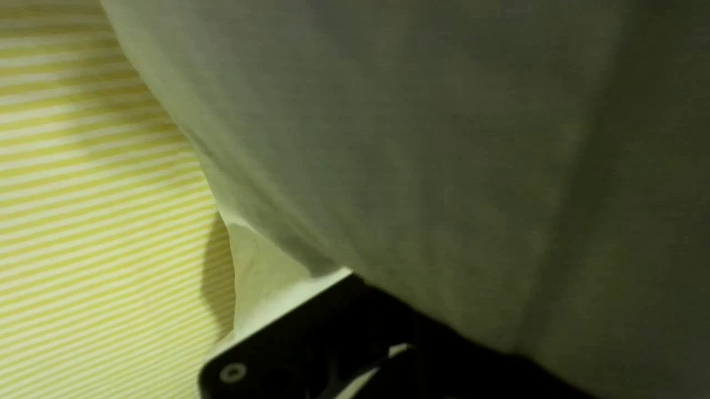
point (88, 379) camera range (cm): 28.0
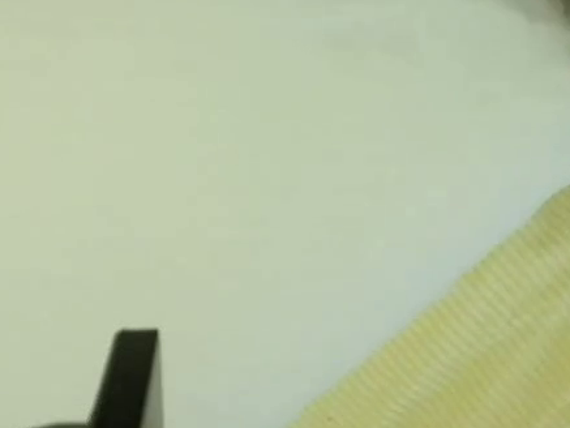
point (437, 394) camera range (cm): 69.0
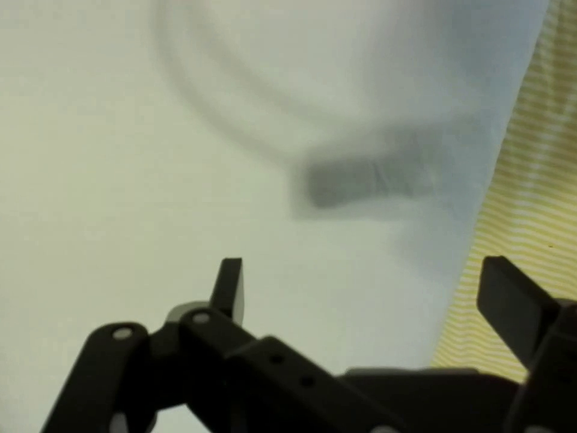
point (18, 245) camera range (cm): 28.3
